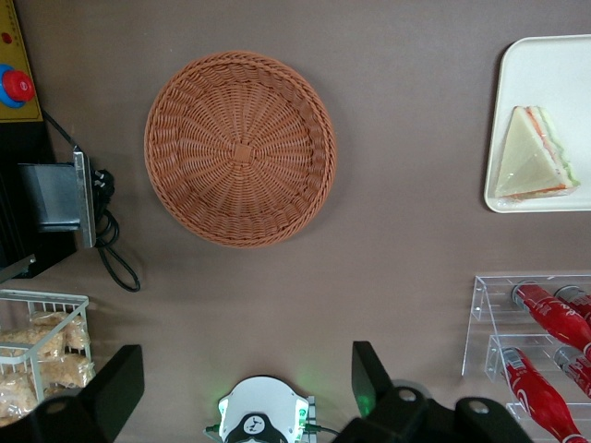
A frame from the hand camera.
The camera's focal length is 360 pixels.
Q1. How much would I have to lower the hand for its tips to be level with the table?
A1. 0.461 m.

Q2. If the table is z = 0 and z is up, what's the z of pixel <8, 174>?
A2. 0.102 m.

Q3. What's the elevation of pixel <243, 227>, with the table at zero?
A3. 0.026 m.

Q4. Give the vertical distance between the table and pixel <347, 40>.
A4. 0.000 m.

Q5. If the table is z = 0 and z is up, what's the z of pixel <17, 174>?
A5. 0.084 m.

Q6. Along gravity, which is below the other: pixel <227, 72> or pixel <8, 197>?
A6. Pixel <227, 72>.

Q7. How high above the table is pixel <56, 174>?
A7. 0.053 m.

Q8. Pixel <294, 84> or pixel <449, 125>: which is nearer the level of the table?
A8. Pixel <449, 125>.

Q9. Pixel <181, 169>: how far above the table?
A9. 0.015 m.

